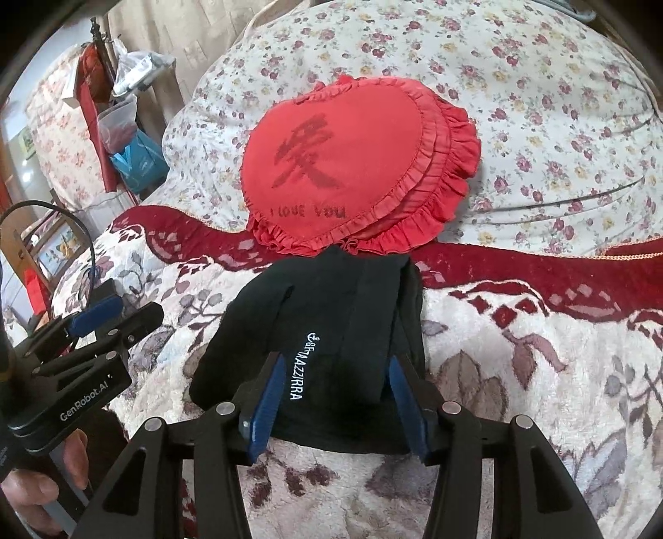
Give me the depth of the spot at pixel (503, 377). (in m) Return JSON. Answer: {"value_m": 0.174}
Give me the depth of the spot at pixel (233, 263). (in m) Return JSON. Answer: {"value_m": 0.394}
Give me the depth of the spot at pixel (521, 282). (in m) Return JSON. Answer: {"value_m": 0.237}
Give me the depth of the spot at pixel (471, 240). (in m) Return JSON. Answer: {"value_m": 0.379}
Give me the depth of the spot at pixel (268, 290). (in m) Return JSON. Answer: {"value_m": 0.242}
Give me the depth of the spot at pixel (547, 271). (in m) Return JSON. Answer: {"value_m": 0.254}
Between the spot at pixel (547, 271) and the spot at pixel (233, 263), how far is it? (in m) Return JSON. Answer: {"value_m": 0.473}
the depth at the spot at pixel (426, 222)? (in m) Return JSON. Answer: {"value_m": 0.331}
